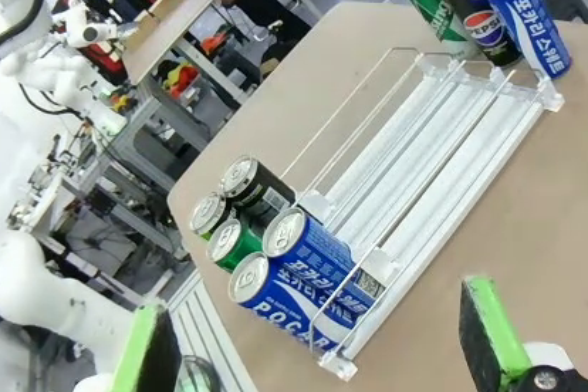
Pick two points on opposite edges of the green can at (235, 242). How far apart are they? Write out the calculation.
Actual size ≈ 5.0 cm
Edge pixels: (215, 263), (249, 229)
Size in pixels = √((249 − 215)² + (263 − 229)²) = 48 px
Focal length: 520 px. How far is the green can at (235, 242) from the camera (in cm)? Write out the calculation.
Depth = focal length × actual size ÷ size in pixels = 520 × 5.0 ÷ 48 = 54.2 cm
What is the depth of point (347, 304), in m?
0.491
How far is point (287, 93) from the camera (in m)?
1.002
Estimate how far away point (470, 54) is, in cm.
68.2
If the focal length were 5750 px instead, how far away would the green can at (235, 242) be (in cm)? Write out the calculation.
Depth = focal length × actual size ÷ size in pixels = 5750 × 5.0 ÷ 48 = 599.0 cm
